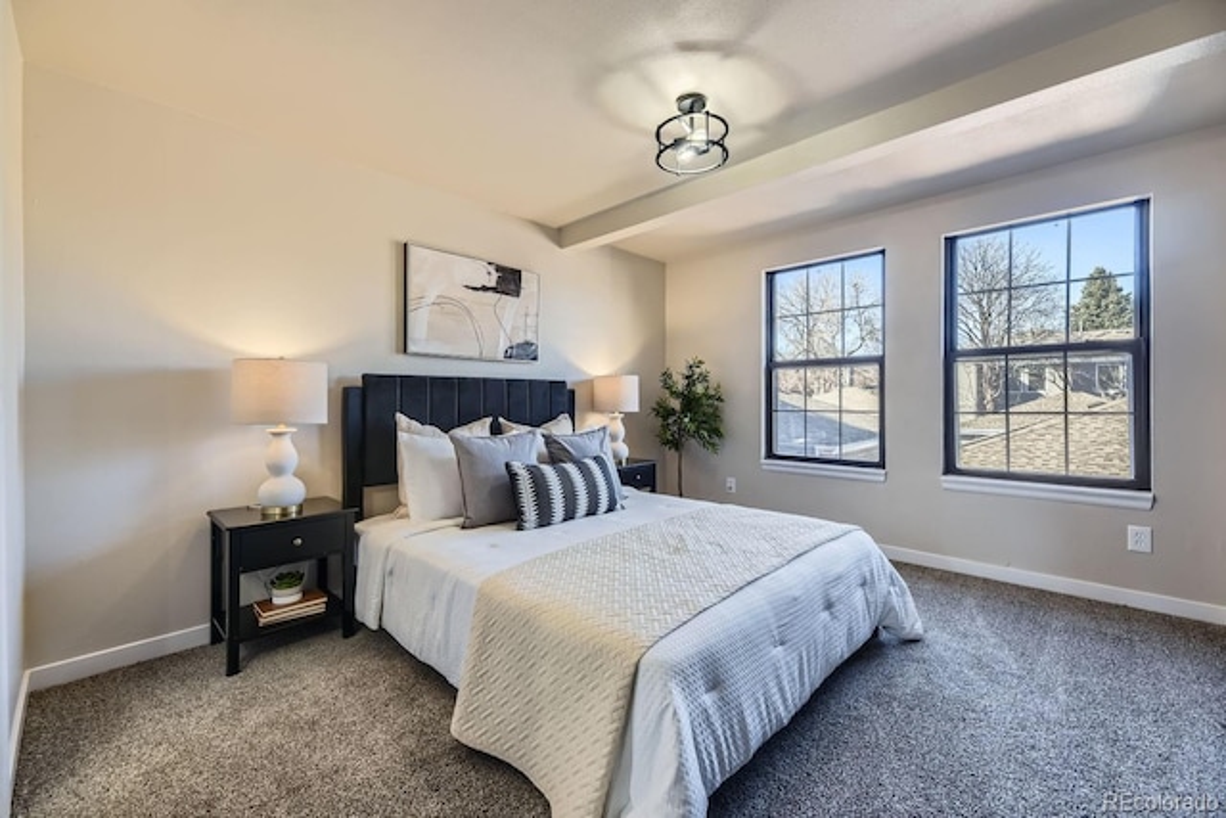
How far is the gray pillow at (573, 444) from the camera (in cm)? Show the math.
Edges: (546, 451), (611, 444)
Real size ≈ 37.5 cm
Size in the image = √((611 − 546)² + (451 − 444)²) = 65 px
Focal length ≈ 520 px
Distance from the camera = focal length × real size / size in the image = 520 × 37.5 / 65 = 300.0 cm
